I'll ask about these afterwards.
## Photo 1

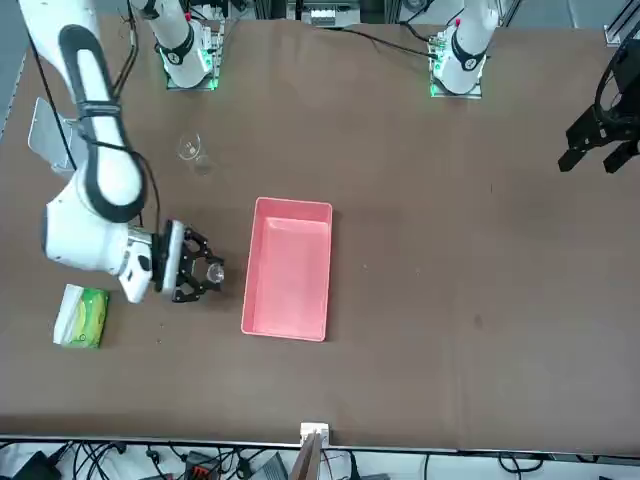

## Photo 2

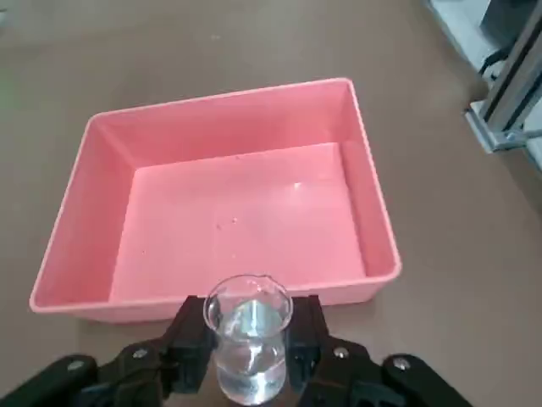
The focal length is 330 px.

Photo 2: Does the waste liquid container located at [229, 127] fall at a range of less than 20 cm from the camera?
nope

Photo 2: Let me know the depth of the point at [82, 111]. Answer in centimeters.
It's roughly 56.7 cm from the lens.

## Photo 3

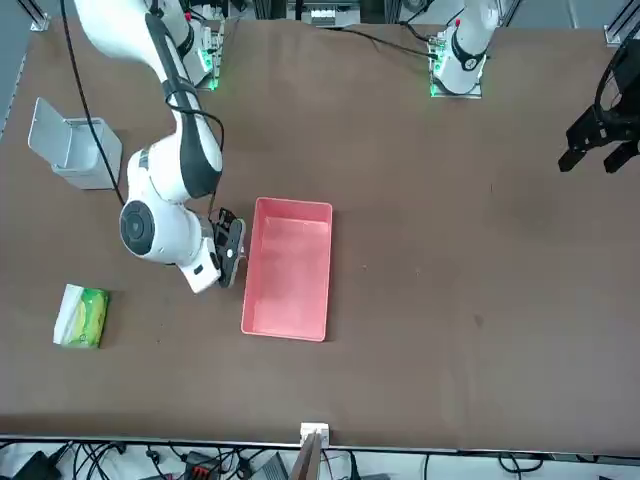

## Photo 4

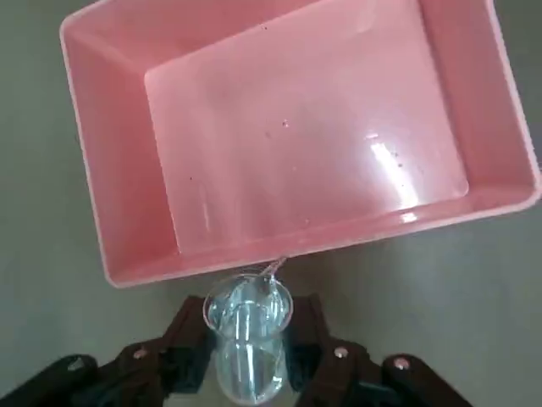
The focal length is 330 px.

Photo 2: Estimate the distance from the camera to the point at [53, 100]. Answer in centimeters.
It's 59.5 cm away.

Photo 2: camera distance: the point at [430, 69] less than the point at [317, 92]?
nope

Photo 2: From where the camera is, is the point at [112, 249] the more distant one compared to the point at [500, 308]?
yep

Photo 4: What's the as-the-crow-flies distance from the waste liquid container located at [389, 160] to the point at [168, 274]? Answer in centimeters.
About 22.0 cm apart.

